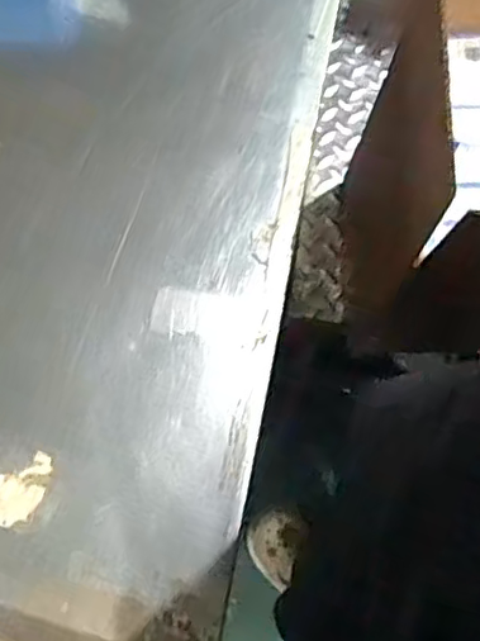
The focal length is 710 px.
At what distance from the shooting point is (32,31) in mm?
929

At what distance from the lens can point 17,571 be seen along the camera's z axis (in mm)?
586

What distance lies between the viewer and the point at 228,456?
2.055 feet

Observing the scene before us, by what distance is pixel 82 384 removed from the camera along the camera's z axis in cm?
64.9

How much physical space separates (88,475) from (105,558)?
72mm

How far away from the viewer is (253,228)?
0.702 m

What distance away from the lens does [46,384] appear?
0.650 meters

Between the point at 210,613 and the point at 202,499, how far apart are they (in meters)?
0.093

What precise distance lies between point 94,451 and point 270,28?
46.6 centimetres

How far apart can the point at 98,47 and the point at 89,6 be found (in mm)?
66

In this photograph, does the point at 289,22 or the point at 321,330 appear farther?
the point at 321,330

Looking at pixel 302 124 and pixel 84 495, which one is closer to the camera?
pixel 84 495

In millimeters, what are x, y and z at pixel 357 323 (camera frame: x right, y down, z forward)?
(158, 6, 1030)

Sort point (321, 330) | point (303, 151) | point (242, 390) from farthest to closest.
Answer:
point (321, 330), point (303, 151), point (242, 390)

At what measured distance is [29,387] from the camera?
653mm

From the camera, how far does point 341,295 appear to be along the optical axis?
3.424 ft

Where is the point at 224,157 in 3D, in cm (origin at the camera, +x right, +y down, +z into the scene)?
(-1.8, -16.3, 73.1)

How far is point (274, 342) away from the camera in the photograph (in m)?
0.662

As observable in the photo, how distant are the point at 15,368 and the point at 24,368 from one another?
0.010m

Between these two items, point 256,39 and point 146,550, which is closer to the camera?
point 146,550

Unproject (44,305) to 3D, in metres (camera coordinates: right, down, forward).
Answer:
(-0.195, -0.014, 0.693)

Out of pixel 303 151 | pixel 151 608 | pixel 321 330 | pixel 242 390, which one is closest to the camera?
pixel 151 608

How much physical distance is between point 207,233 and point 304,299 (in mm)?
364
